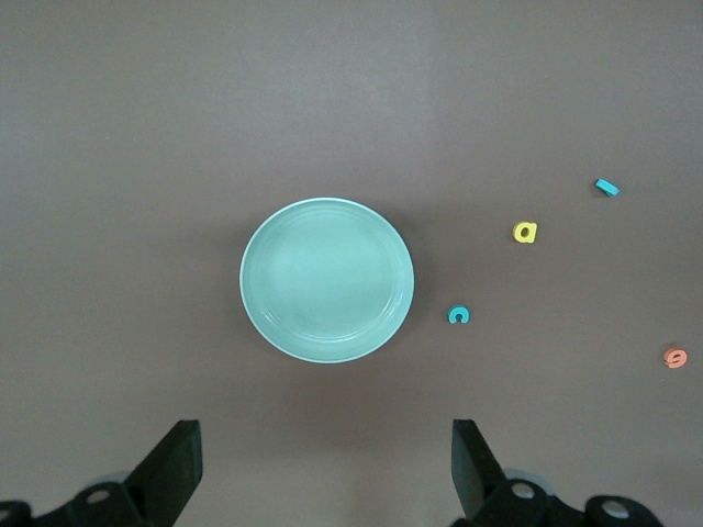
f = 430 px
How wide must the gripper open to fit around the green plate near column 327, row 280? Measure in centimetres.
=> 19.6
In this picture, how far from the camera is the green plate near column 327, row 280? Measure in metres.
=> 0.504
